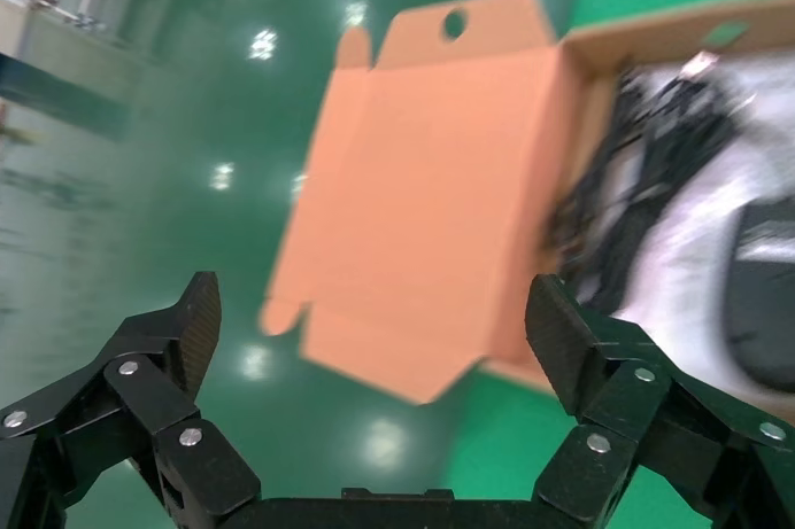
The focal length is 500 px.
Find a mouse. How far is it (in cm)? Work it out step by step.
Position in the image: (782, 311)
Opposite edges: (776, 202), (776, 390)
Size in pixels = 390 - 202 = 188 px
True size ≈ 10.1 cm
Depth = focal length * true size / size in pixels = 500 * 10.1 / 188 = 26.9 cm
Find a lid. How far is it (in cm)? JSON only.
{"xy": [431, 184], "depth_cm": 40.5}
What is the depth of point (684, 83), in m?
0.309
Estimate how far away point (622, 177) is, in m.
0.324
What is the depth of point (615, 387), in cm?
10.0
